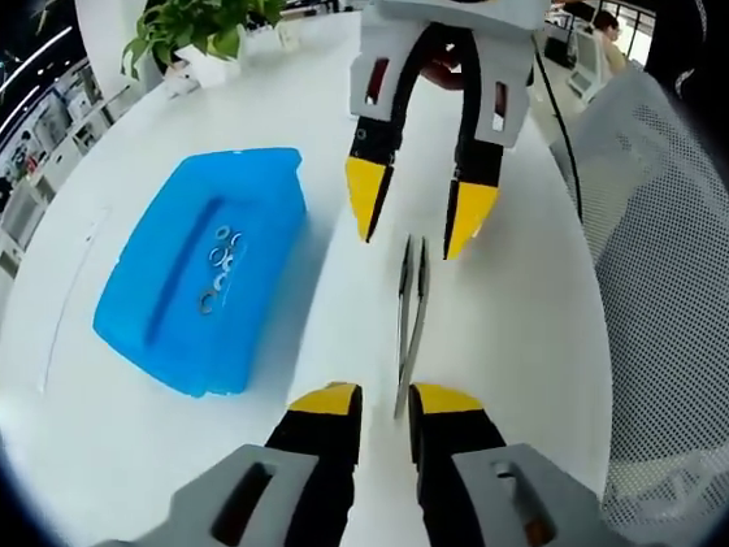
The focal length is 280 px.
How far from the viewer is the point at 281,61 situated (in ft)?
1.54

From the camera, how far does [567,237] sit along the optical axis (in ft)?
0.60

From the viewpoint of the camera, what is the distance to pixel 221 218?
217 mm

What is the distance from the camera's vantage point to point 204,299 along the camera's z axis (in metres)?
0.18

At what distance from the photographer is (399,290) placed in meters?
0.17

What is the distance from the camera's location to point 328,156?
0.821 ft

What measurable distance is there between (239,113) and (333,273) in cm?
32.9

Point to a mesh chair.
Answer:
(690,312)

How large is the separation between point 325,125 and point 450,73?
189 millimetres

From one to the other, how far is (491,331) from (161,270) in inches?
9.81

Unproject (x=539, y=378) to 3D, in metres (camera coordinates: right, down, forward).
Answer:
(0.106, 0.067, 0.135)

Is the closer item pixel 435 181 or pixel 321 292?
pixel 321 292

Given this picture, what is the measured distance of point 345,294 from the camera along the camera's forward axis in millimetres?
176

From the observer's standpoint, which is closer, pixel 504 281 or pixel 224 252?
pixel 504 281

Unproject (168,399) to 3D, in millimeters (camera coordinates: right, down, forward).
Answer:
(-141, 90, 143)

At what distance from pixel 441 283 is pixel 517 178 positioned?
0.14 meters

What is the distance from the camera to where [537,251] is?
0.589 feet

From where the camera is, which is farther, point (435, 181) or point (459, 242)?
point (435, 181)
